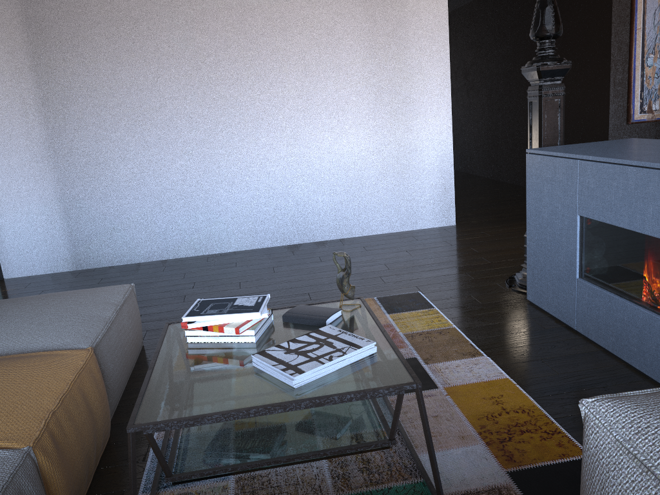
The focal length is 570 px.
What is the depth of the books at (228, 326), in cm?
197.2
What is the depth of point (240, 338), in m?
1.99
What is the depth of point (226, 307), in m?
1.98
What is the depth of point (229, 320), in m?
1.98
